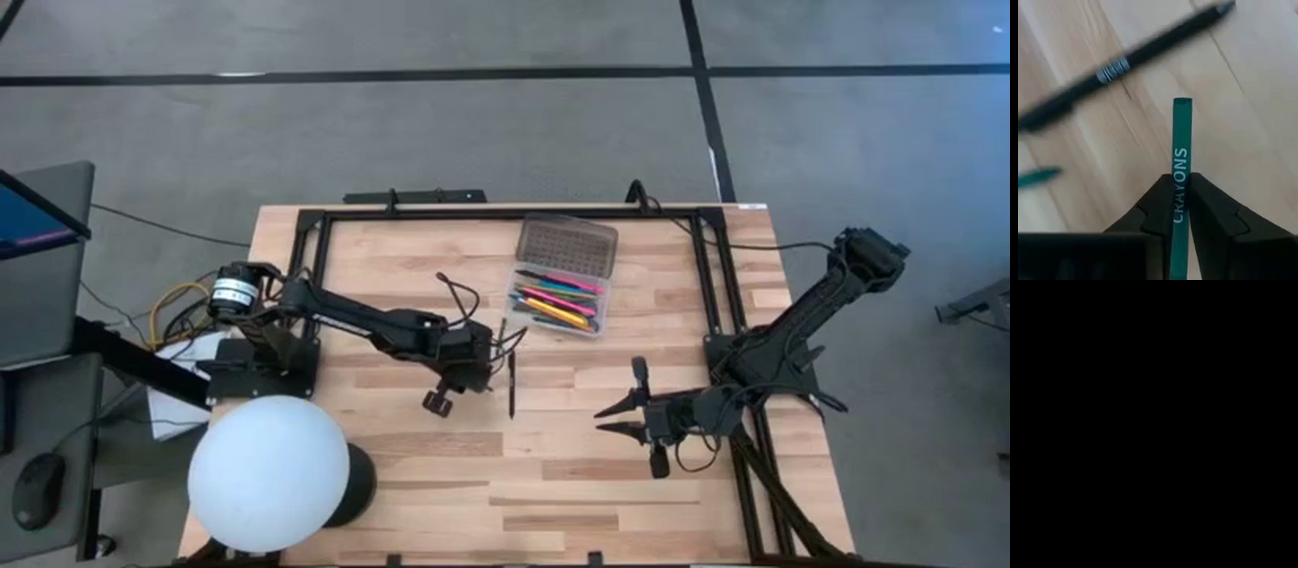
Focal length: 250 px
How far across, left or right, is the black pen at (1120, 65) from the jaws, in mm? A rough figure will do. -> 32 mm to the left
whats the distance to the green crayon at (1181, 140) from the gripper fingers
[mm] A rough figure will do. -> 23 mm
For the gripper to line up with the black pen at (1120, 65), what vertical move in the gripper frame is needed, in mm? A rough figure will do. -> 48 mm up
